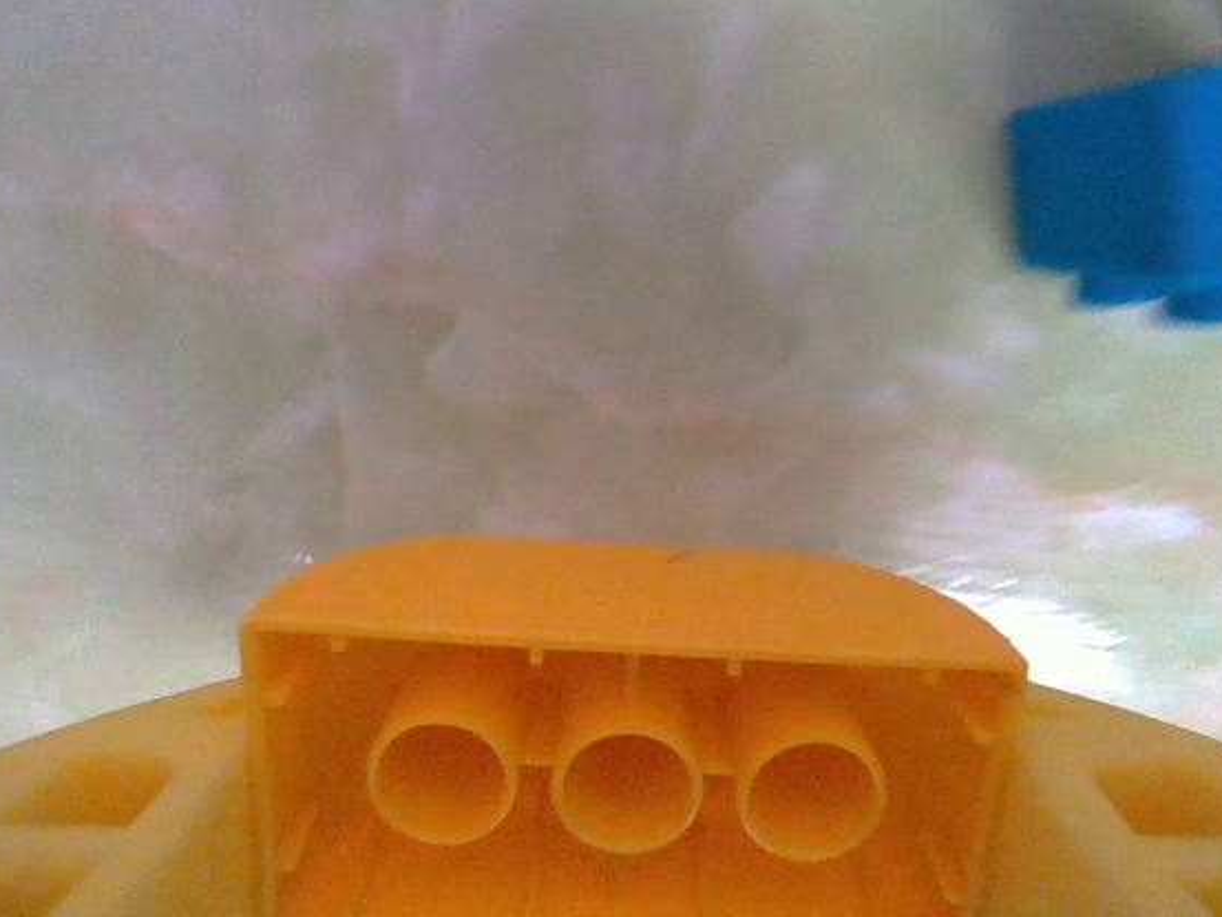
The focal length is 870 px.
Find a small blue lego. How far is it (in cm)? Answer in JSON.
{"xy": [1172, 186], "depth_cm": 7.7}
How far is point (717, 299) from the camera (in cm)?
10.9
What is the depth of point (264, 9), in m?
0.100
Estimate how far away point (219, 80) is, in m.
0.102
